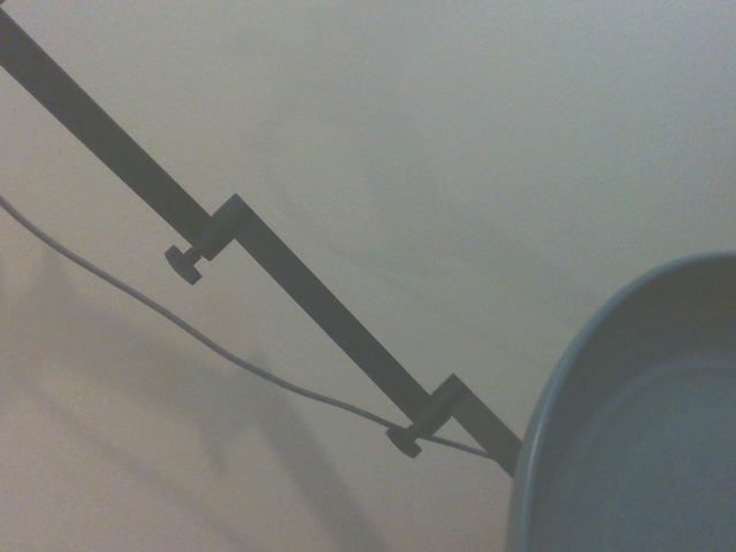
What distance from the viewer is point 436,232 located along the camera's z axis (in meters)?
0.69

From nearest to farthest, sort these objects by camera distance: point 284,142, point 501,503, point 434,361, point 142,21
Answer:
1. point 142,21
2. point 284,142
3. point 434,361
4. point 501,503

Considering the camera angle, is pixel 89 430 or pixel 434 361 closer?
pixel 89 430

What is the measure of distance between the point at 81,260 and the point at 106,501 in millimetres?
271

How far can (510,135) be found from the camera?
0.68 metres

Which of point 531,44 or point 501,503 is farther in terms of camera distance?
point 501,503

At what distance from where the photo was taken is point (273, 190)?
632 millimetres

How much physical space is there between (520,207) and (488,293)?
0.09 meters

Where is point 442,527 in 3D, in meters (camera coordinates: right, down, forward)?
(0.085, 0.269, 0.776)

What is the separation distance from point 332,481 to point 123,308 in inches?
10.89

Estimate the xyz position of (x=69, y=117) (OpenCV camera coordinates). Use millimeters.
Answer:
(-200, -113, 475)

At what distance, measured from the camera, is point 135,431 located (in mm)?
654

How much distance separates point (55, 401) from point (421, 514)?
1.288 feet

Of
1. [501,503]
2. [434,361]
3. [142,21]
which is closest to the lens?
[142,21]

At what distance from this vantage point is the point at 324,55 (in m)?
0.62

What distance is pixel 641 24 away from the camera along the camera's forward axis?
0.69 m

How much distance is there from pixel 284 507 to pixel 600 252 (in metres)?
0.42

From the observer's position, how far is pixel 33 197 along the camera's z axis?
57.7 centimetres

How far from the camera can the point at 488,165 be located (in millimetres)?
684

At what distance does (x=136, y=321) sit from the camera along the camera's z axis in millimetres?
628

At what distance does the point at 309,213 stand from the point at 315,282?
0.13 m

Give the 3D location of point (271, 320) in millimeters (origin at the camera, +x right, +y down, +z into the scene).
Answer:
(-88, 33, 660)
